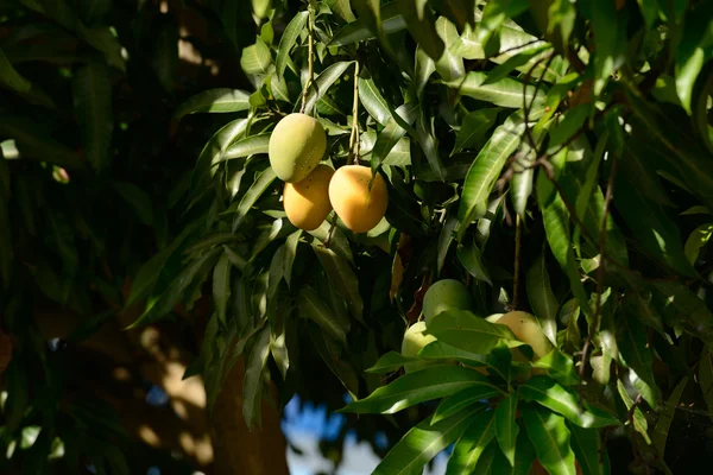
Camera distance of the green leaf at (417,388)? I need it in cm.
213.2 centimeters
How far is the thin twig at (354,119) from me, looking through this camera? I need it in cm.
235.6 centimeters
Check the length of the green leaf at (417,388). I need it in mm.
185 millimeters
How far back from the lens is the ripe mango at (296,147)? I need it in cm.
231.4 centimeters
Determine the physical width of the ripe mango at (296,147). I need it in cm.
7.5 centimeters
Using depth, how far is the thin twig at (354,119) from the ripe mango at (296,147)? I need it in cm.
9.9 centimeters
